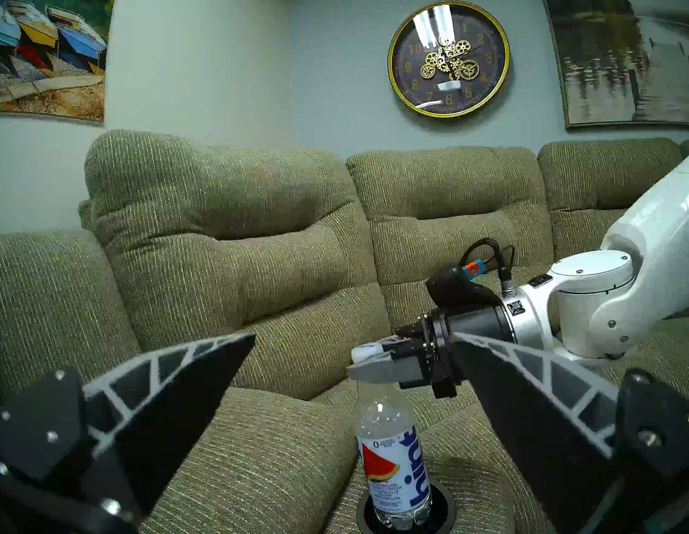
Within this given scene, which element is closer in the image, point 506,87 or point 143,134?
point 143,134

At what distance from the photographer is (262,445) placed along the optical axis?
319mm

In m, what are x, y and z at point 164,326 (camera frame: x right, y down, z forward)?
(-0.343, 0.114, 0.552)

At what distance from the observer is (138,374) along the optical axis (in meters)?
0.069

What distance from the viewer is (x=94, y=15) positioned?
0.661m

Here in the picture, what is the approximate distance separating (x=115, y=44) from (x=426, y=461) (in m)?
1.337

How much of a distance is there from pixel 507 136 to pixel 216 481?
159.6 centimetres

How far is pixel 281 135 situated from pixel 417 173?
0.960 m

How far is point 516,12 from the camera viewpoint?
1158 millimetres

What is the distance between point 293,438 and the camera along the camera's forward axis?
0.335 metres

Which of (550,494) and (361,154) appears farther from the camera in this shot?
(361,154)

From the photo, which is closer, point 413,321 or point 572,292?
point 572,292

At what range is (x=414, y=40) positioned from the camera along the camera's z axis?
1356mm

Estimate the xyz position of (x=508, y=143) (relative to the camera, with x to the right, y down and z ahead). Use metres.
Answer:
(0.769, -0.577, 1.313)

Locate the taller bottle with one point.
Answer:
(390, 457)

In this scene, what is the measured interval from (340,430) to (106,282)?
20.45 inches

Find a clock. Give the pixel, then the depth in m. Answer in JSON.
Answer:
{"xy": [448, 59], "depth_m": 1.322}

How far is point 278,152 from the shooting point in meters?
0.821

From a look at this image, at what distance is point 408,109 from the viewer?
1.469 meters
